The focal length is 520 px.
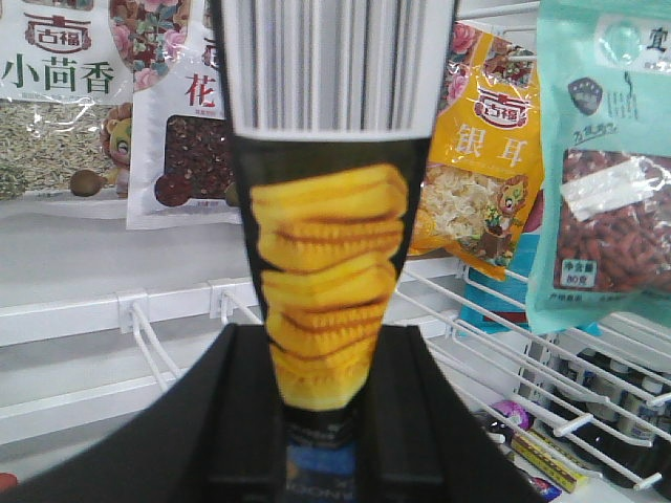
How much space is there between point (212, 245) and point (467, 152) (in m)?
0.315

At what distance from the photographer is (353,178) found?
3.01 inches

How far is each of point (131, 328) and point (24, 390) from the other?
10.7 cm

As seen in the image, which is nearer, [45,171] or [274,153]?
[274,153]

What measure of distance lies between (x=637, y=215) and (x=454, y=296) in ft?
1.714

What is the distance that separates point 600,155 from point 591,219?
0.033 meters

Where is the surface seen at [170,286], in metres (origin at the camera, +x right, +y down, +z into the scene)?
(-0.153, 0.053, 0.521)

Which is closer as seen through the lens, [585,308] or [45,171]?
[585,308]

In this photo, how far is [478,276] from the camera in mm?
732

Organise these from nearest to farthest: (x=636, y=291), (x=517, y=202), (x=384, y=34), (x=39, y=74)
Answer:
(x=384, y=34)
(x=636, y=291)
(x=39, y=74)
(x=517, y=202)

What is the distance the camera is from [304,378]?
0.298ft

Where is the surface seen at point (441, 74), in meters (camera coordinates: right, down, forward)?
(0.017, -0.023, 0.075)

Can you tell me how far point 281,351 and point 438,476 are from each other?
0.104 feet

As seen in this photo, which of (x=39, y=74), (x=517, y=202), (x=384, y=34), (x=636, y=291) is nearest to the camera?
(x=384, y=34)

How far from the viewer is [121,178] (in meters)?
0.408

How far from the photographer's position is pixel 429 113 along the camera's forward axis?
0.075m

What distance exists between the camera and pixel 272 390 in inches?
3.61

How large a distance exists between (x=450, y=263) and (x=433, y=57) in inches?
26.38

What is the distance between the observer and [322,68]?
0.235 feet

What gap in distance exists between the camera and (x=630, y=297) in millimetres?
264

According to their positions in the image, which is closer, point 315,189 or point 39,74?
point 315,189

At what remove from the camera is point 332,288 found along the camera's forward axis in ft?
0.271

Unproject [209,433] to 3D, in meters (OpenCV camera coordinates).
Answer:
(-0.017, 0.030, 0.077)
